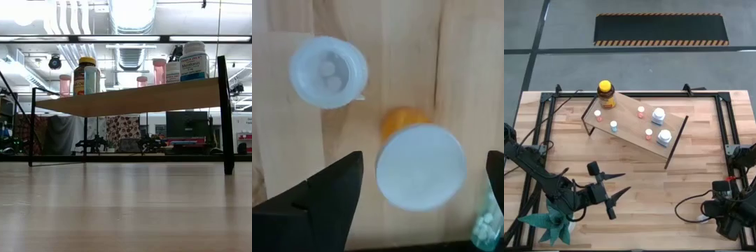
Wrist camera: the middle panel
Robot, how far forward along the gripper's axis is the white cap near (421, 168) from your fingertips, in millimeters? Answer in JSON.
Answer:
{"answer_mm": 24}
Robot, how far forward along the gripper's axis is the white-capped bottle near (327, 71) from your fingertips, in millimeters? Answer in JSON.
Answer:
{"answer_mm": 31}
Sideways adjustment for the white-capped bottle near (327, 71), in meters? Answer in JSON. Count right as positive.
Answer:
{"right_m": -0.055}
